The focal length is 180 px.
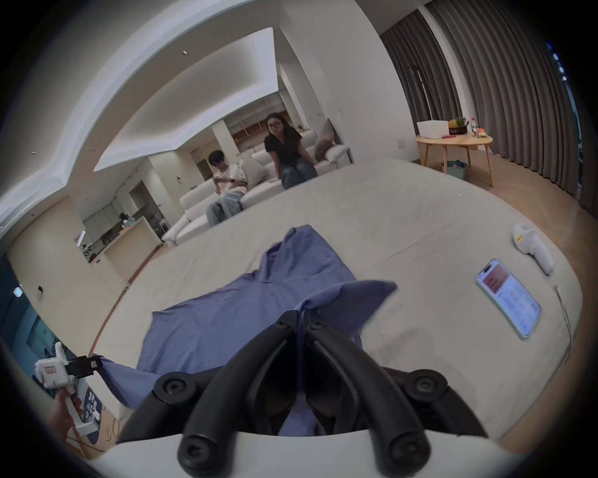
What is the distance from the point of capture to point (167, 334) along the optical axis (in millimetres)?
362

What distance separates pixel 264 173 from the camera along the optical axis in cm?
216.0

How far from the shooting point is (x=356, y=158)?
1.61 meters

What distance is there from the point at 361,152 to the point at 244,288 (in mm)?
1710

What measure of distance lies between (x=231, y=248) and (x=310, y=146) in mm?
2004

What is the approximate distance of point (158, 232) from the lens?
4150 millimetres

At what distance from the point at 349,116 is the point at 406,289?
66.96 inches

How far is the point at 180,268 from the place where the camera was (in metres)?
0.71

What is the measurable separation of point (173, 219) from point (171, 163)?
6.141 ft

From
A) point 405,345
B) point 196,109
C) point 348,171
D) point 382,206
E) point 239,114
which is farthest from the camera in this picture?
point 239,114

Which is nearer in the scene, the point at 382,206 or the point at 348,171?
the point at 382,206

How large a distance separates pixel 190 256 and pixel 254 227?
379 mm

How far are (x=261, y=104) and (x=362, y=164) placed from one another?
16.634ft

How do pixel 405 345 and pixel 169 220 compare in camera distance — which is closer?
pixel 405 345

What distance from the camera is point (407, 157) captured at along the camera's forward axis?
160.2 cm

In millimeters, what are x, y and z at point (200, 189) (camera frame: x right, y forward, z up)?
(-1495, 2377, 758)

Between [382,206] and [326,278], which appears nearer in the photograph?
[326,278]

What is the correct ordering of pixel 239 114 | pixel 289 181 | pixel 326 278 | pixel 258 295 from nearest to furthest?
pixel 326 278
pixel 258 295
pixel 289 181
pixel 239 114

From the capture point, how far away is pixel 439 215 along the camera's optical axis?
0.34 meters

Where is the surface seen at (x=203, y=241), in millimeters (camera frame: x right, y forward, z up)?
(-522, 884, -13)

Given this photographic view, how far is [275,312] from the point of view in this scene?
1.015ft

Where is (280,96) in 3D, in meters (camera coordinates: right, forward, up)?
(-0.547, 4.119, 4.220)

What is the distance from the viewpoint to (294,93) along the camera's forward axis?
2770 mm
